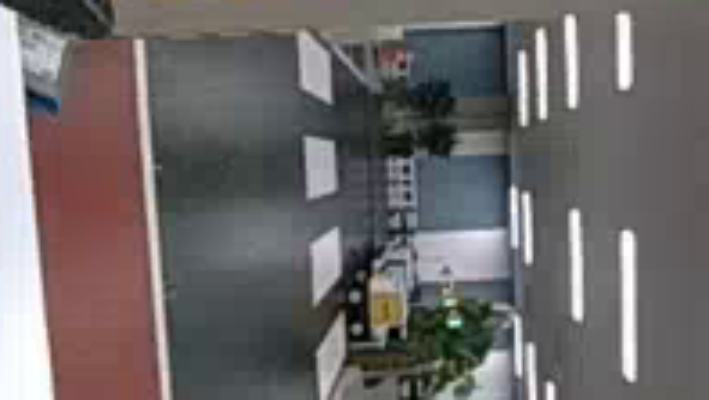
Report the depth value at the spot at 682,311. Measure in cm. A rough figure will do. 503 cm or so.
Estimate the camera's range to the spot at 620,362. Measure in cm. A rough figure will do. 675 cm or so.
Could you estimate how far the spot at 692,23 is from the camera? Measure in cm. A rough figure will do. It's about 461 cm away.
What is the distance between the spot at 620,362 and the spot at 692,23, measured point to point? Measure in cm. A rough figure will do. approx 332 cm
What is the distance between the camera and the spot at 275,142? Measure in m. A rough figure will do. Somewhere near 5.63 m.
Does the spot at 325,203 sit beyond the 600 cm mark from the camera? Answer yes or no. Yes.
